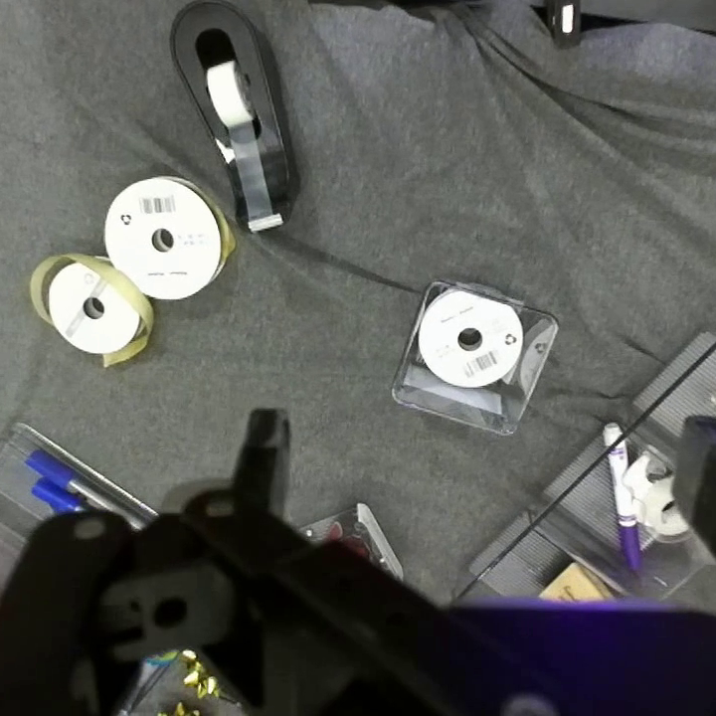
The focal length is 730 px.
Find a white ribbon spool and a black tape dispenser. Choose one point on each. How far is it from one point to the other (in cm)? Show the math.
White ribbon spool: at (453, 351), depth ≈ 59.3 cm
Black tape dispenser: at (275, 148), depth ≈ 54.2 cm
Gap across the image ≈ 20.5 cm
Depth gap = 59.3 − 54.2 = 5.1 cm
Straight-line distance = √(gap across the image² + depth gap²) = √(20.5² + 5.1²) = 21.1 cm
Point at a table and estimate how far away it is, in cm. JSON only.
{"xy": [335, 329], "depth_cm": 63.8}
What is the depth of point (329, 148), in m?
0.58
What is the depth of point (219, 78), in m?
0.51
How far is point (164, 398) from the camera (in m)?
0.69
